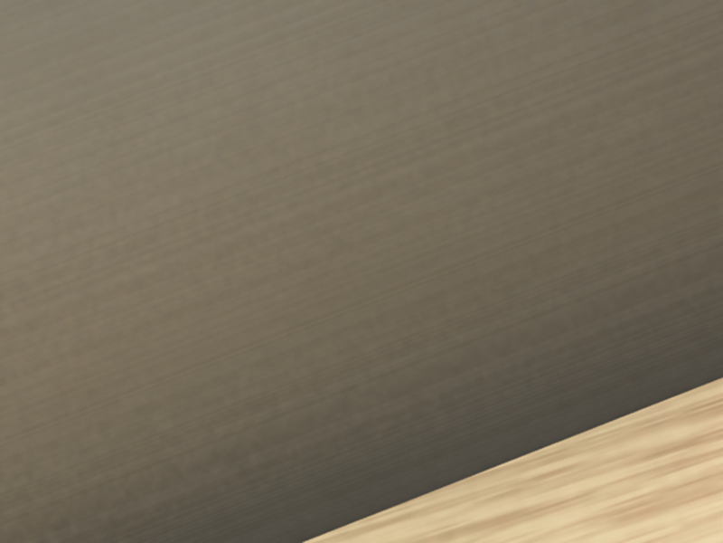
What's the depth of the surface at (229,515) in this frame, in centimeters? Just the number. 38.9
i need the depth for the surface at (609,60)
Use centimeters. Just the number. 33.9
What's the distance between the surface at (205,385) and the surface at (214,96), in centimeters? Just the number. 7.9
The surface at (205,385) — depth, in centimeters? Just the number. 36.3
